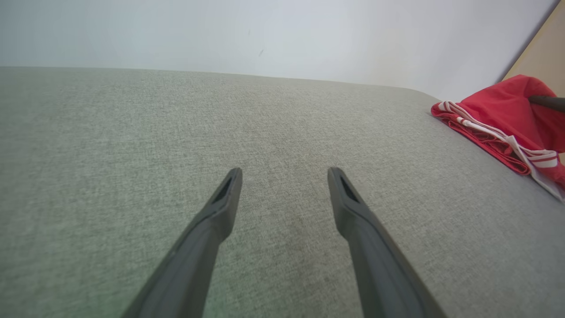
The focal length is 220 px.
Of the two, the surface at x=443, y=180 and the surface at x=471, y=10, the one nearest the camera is the surface at x=443, y=180.
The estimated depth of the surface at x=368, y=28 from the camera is 51.1 centimeters.
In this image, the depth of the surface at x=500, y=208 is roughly 18.3 centimeters.
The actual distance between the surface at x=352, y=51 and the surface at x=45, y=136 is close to 58.5 centimeters.
